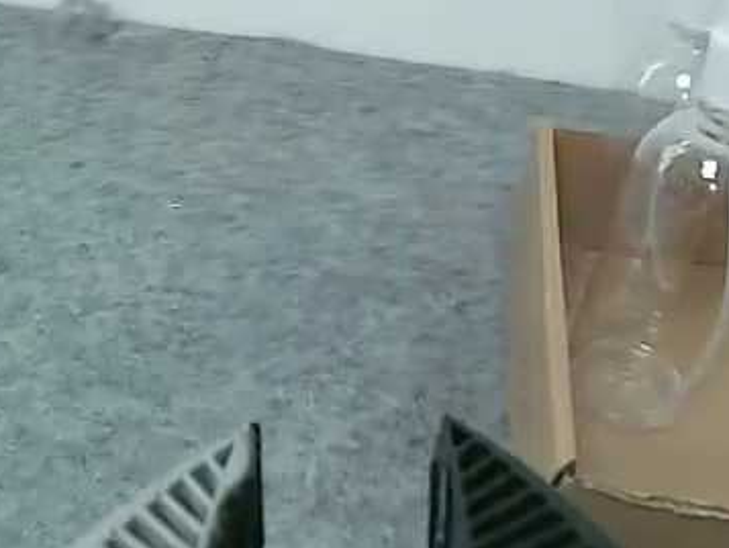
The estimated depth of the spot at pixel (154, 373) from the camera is 31.6 centimetres.
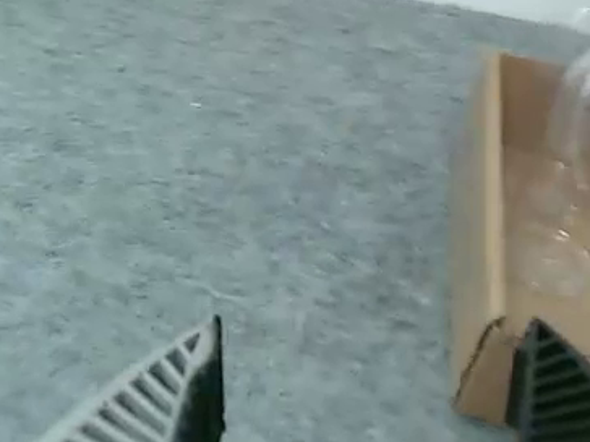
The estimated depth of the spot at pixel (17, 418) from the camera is 25.6 centimetres.
